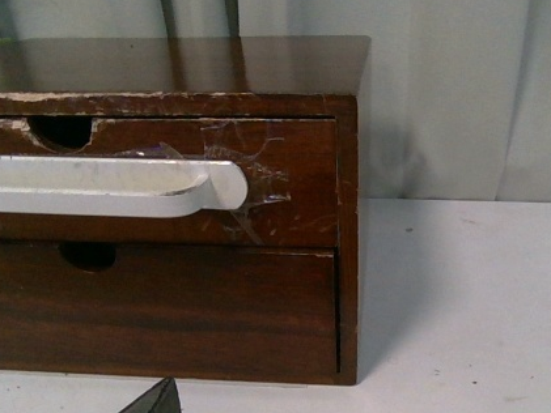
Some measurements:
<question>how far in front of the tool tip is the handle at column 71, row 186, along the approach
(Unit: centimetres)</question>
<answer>approximately 21.6 cm</answer>
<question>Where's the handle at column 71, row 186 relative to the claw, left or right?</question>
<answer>left</answer>
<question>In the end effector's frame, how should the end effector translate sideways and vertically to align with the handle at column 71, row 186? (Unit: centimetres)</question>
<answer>left: 16.9 cm and down: 3.9 cm</answer>
